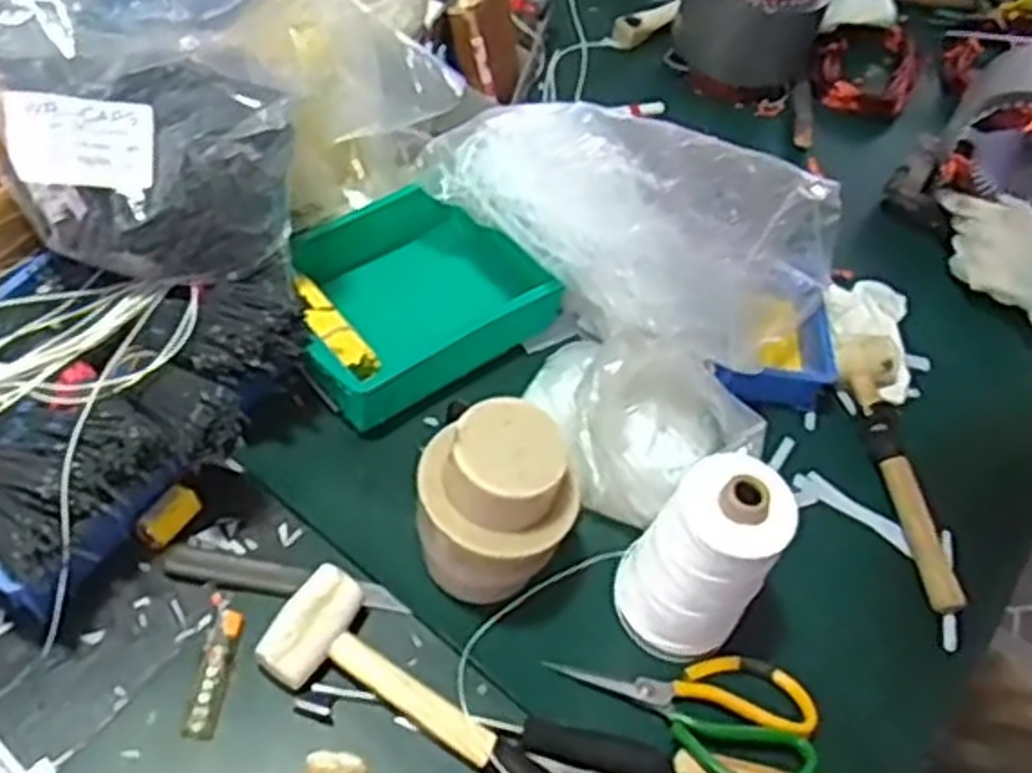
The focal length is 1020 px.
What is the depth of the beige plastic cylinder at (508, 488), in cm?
72.4
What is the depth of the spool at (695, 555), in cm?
70.9
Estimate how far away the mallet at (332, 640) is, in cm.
69.5
